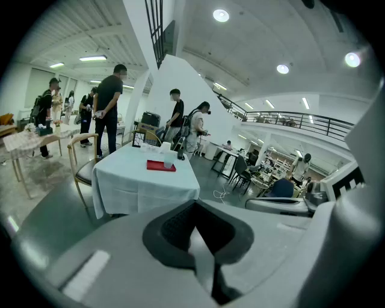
<question>Camera distance of the cup at (168, 161)? Tell me briefly.</question>
<answer>Its depth is about 0.61 m.</answer>
<question>Depth-wise, the surface at (199, 78) or the surface at (128, 185): which comes first? Tell me briefly.</question>
<answer>The surface at (128, 185) is nearer the lens.</answer>
<question>Next: the surface at (246, 146) or the surface at (250, 164), which is closer to the camera? Tell me briefly.</question>
<answer>That's the surface at (250, 164).</answer>
<question>camera to the surface at (128, 145) distance pls
Tell me briefly.</question>
<answer>It's 0.75 m away.</answer>
<question>what is distance between the surface at (250, 164) and the surface at (128, 145)
Tell me briefly.</question>
<answer>roughly 3.20 m</answer>
<question>Who is nearer to the camera, the surface at (241, 147) or the surface at (126, 159)? Tell me briefly.</question>
<answer>That would be the surface at (126, 159).</answer>
